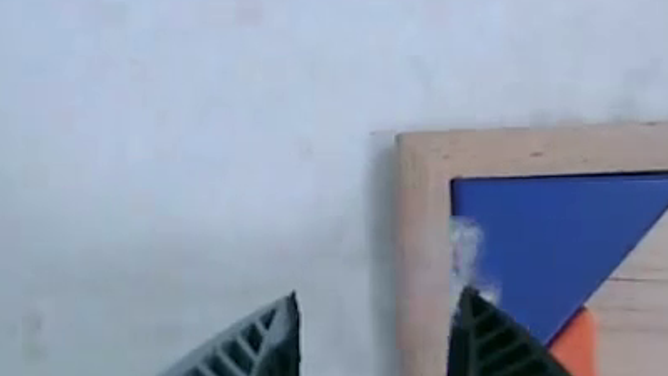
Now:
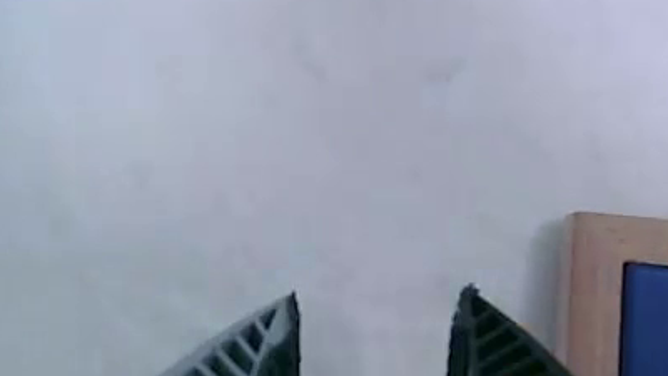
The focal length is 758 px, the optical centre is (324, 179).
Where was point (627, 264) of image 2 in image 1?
[453, 181]
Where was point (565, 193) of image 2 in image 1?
[392, 116]
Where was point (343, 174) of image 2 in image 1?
[160, 127]
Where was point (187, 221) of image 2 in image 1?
[1, 198]
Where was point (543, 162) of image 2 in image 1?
[367, 88]
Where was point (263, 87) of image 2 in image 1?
[64, 47]
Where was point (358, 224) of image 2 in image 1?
[182, 177]
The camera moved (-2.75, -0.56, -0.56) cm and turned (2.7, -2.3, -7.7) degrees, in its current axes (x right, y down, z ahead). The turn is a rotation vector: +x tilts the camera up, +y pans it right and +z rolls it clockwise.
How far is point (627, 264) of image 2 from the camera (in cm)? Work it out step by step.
In image 1: (453, 181)
Lens distortion: small
Without the rotation = (453, 181) rotated by (-2.7, 2.3, 7.7) degrees = (481, 236)
Parallax in x = 481 - 627 = -146 px
Pixels from centre = 481 - 324 = 157 px
Depth = (focal length · move right - pixels from centre · move ahead) / parallax = (758 · (-2.75) - 157 · (-0.56)) / (-146) = (-2084.5 - (-87.92)) / (-146) = -1996.58 / (-146) = 13.7 cm
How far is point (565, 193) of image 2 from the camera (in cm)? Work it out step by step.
In image 1: (392, 116)
Lens distortion: small
Without the rotation = (392, 116) rotated by (-2.7, 2.3, 7.7) degrees = (428, 163)
Parallax in x = 428 - 565 = -137 px
Pixels from centre = 428 - 324 = 104 px
Depth = (focal length · move right - pixels from centre · move ahead) / parallax = (758 · (-2.75) - 104 · (-0.56)) / (-137) = (-2084.5 - (-58.24)) / (-137) = -2026.26 / (-137) = 14.8 cm
